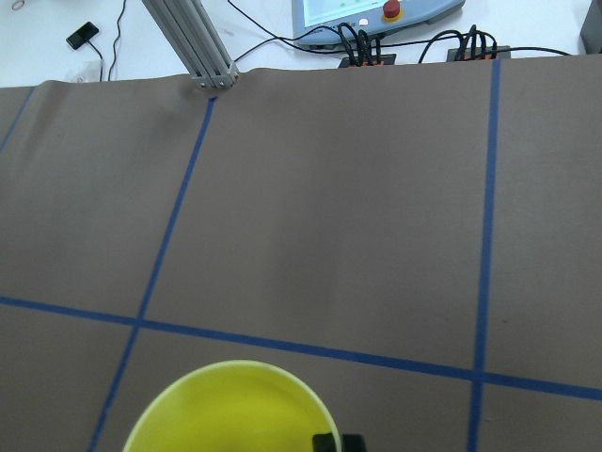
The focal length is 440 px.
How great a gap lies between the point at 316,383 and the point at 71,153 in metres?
0.55

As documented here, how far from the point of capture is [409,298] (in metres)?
0.47

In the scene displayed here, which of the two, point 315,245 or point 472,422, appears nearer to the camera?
point 472,422

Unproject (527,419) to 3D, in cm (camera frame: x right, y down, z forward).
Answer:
(20.7, 17.7, 39.5)

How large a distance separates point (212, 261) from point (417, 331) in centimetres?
26.5

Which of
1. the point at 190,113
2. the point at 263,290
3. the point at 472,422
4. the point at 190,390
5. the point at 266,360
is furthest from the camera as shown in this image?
the point at 190,113

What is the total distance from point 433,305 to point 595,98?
12.24 inches

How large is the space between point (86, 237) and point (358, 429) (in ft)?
1.52

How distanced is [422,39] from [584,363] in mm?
538

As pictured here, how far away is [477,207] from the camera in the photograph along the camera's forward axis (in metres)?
0.49

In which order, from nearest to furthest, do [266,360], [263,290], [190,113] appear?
[266,360] → [263,290] → [190,113]

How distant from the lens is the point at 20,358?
0.58 meters

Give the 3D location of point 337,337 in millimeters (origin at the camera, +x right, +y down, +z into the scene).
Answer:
(41, 122, 474)

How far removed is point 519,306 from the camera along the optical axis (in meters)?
0.44

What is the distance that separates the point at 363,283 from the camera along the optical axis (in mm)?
491

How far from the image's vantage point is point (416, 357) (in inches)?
17.46

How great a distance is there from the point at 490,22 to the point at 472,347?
529 mm

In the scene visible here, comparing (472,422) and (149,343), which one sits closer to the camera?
(472,422)

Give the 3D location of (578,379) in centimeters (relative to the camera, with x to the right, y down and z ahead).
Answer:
(25.5, 14.1, 39.7)

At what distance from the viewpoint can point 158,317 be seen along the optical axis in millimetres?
547

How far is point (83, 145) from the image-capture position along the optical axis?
72.2cm

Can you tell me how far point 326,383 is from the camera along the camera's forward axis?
0.46 meters

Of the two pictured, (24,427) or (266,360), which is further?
(24,427)
